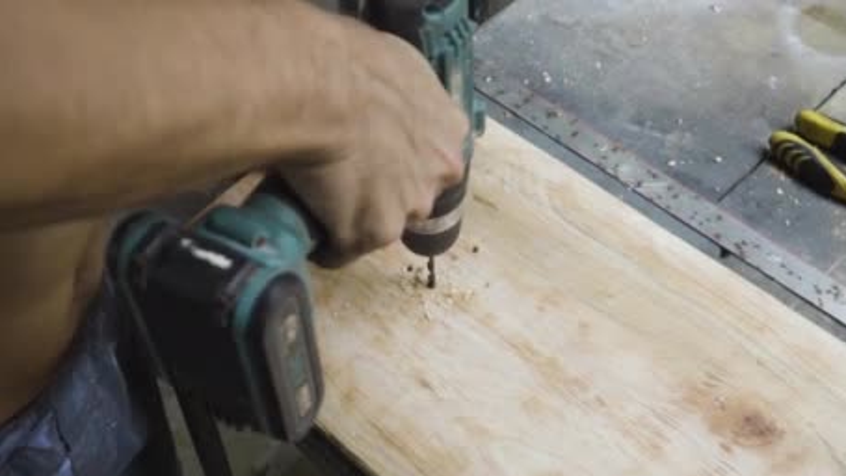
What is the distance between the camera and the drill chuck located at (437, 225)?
Around 30.8 inches.

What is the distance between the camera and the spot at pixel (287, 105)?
Around 24.3 inches.

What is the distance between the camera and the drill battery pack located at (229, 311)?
Around 24.8 inches.

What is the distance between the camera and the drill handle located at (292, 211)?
Around 26.9 inches.

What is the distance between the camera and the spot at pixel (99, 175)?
Around 22.4 inches.

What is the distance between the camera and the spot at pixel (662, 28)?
Around 55.4 inches.

